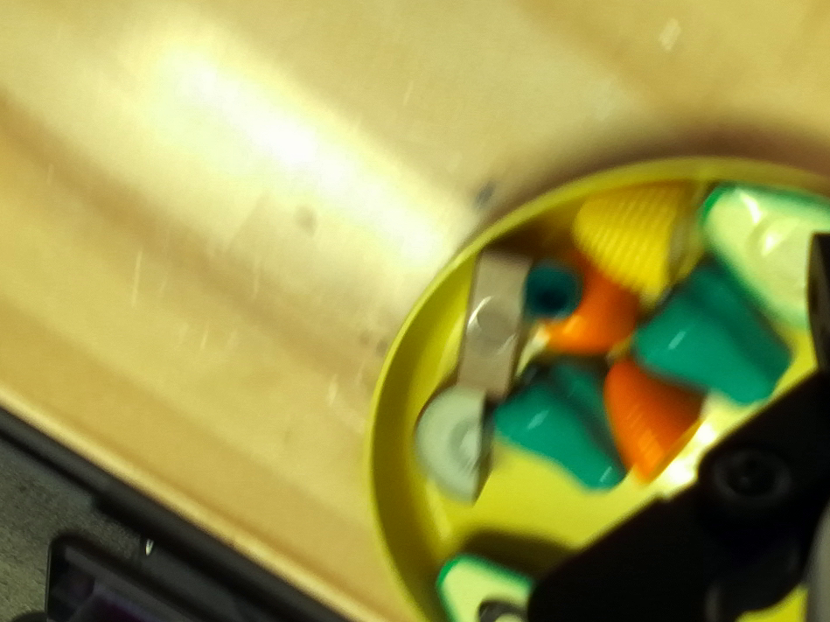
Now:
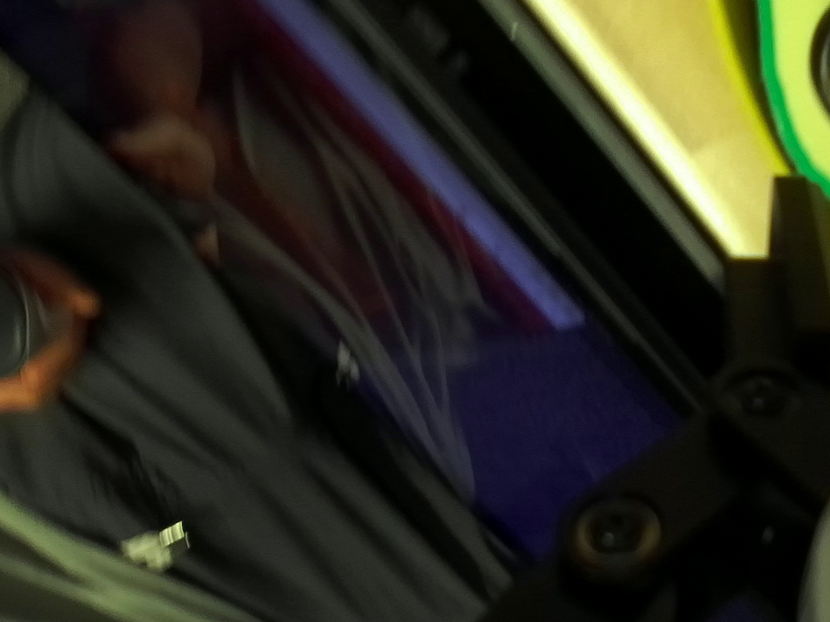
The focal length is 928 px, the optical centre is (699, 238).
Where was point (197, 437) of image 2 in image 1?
out of view
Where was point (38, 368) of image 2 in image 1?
out of view
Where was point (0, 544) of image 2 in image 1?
out of view
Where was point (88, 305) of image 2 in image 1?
out of view
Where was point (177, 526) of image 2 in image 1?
out of view
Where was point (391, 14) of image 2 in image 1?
out of view
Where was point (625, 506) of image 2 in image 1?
on the gripper
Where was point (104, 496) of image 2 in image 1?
out of view
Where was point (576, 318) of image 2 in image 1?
out of view
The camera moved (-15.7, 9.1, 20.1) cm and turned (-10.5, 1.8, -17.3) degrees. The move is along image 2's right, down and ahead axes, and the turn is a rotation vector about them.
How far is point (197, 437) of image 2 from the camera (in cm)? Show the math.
Match in image 1: out of view, so can't triangulate
Depth by eye ≈ 57.0 cm
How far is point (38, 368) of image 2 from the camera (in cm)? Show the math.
Match in image 1: out of view, so can't triangulate
Depth by eye ≈ 49.0 cm
